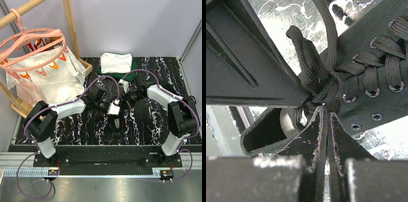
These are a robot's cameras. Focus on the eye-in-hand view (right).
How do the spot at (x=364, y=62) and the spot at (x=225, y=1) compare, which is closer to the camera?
I'd say the spot at (x=225, y=1).
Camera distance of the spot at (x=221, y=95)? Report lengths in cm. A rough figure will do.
I'd estimate 13 cm.
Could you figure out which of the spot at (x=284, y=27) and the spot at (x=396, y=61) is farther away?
The spot at (x=284, y=27) is the more distant one.
